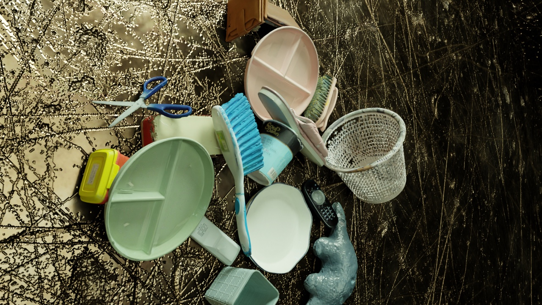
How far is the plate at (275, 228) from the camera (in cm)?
89.8
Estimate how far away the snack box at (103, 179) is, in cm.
65.7
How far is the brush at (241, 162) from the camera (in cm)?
77.7
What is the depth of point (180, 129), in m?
0.717
